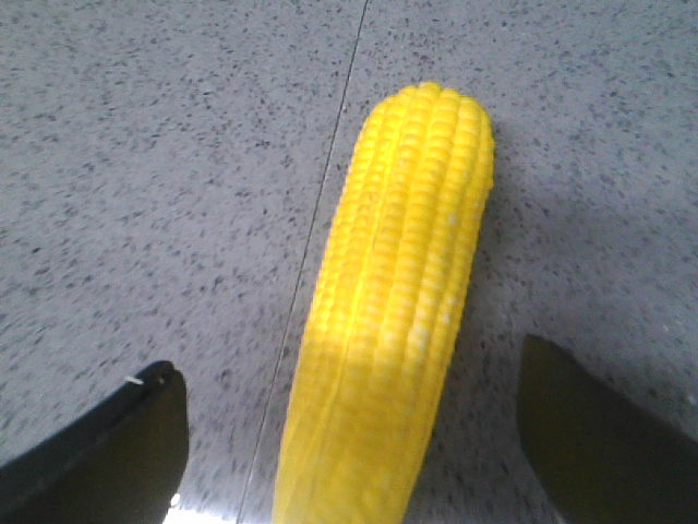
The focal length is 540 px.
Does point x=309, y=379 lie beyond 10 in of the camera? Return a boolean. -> False
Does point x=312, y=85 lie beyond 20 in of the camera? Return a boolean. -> False
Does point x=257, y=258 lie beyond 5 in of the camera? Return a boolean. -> True
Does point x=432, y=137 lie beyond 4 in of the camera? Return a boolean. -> True
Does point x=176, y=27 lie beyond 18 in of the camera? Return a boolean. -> False
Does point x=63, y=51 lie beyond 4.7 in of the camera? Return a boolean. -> True
